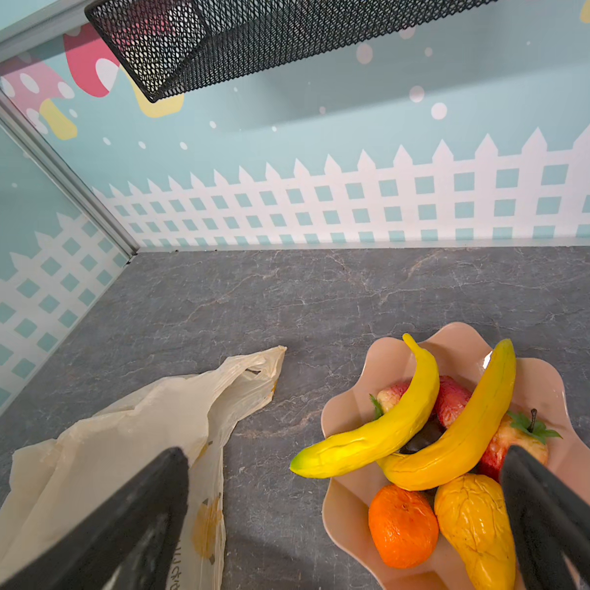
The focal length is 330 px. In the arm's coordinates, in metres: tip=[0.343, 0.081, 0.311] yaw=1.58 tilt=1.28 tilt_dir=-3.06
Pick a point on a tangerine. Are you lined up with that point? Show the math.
Tangerine: at (400, 525)
Where the gripper would land if it went straight down: below the picture
Error right in the picture ~ -0.014 m
Error up in the picture ~ 0.037 m
Picture right, in the arm's axes = (cos(yaw), sin(yaw)) = (cos(1.58), sin(1.58)) = (-0.009, 1.000)
Picture up, in the arm's axes = (-sin(yaw), cos(yaw)) = (-1.000, -0.009)
Move = error right * picture right + error up * picture up = -0.014 * (-0.009, 1.000) + 0.037 * (-1.000, -0.009) = (-0.037, -0.014) m
Goal = tip + move = (0.343, 0.081) + (-0.037, -0.014) = (0.306, 0.067) m
Length of the move = sqrt((-0.037)**2 + (-0.014)**2) = 0.040 m
Lined up (within 0.02 m)? 0.040 >= 0.02, so no
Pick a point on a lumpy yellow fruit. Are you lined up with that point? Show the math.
Lumpy yellow fruit: at (474, 521)
Where the gripper would land if it went straight down: below the picture
Error right in the picture ~ 0.046 m
Error up in the picture ~ 0.036 m
Picture right, in the arm's axes = (cos(yaw), sin(yaw)) = (cos(1.58), sin(1.58)) = (-0.009, 1.000)
Picture up, in the arm's axes = (-sin(yaw), cos(yaw)) = (-1.000, -0.009)
Move = error right * picture right + error up * picture up = 0.046 * (-0.009, 1.000) + 0.036 * (-1.000, -0.009) = (-0.036, 0.046) m
Goal = tip + move = (0.343, 0.081) + (-0.036, 0.046) = (0.307, 0.127) m
Length of the move = sqrt((-0.036)**2 + 0.046**2) = 0.058 m
Lined up (within 0.02 m)? 0.058 >= 0.02, so no
